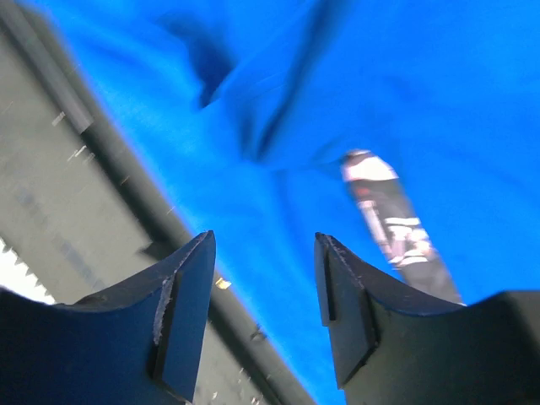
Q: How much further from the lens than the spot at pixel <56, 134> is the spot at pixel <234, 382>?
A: Close to 0.059 m.
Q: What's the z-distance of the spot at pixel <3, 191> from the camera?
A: I'd say 0.226 m.
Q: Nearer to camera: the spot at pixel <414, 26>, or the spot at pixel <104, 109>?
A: That's the spot at pixel <414, 26>.
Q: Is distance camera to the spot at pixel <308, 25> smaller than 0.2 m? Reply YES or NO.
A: YES
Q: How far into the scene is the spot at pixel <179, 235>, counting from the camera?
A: It's about 0.233 m away.
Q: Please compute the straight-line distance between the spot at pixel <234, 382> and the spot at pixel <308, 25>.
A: Approximately 0.261 m.
